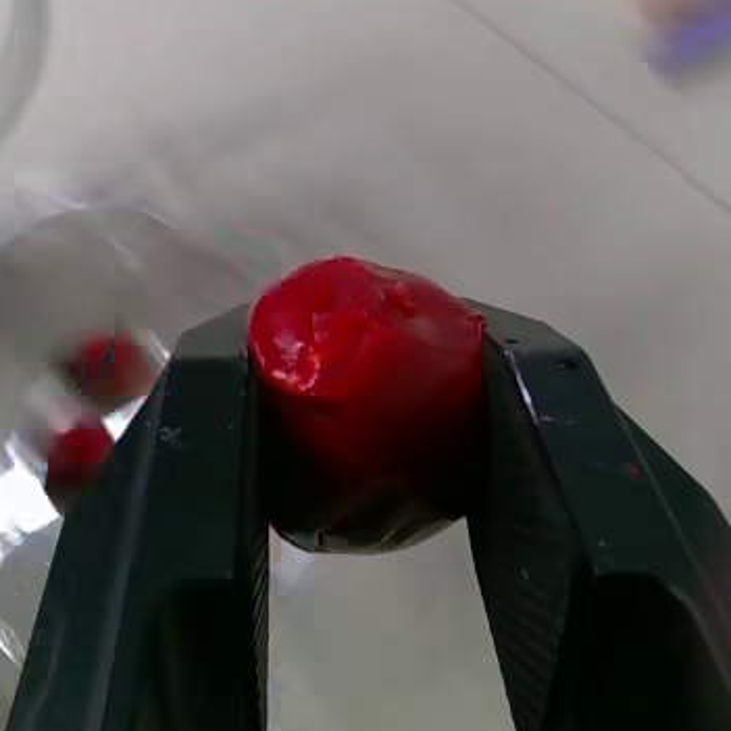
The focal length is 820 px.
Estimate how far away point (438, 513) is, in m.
0.079
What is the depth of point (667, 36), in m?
0.380
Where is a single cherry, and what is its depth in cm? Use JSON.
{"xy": [365, 386], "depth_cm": 7.3}
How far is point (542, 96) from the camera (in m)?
0.373
